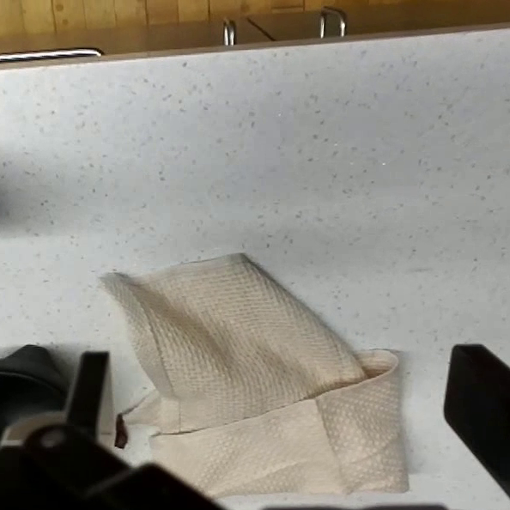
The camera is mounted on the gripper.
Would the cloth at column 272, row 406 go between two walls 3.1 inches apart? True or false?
false
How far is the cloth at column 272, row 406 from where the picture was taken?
0.494 meters
